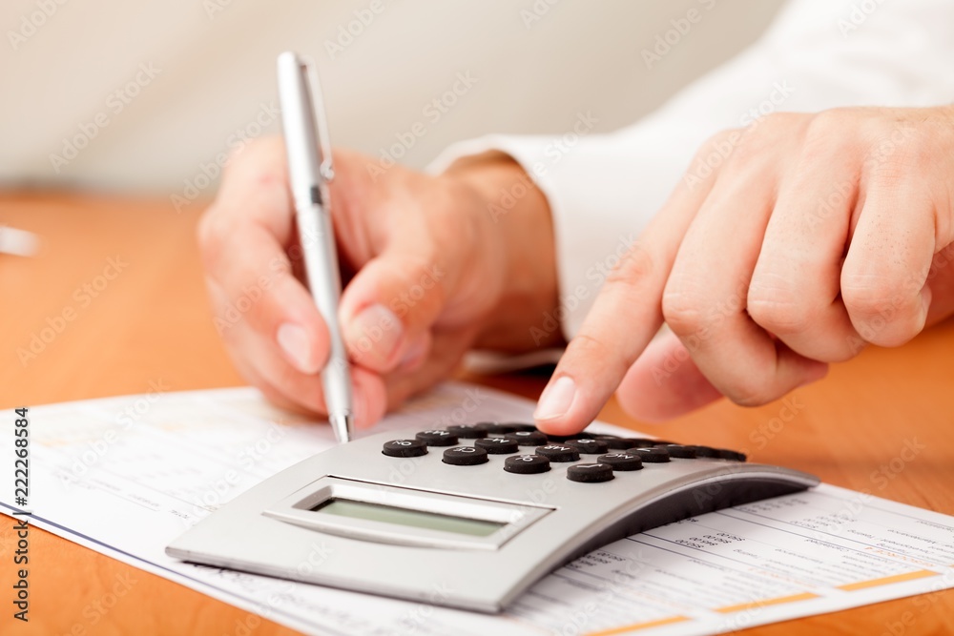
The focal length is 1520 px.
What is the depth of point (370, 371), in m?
0.466
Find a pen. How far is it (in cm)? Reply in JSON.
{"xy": [315, 219], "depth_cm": 48.5}
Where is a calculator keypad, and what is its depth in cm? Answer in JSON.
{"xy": [550, 450], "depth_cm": 36.8}
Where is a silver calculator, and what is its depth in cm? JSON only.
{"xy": [466, 508], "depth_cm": 34.2}
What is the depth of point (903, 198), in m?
0.379
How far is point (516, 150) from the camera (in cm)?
59.4
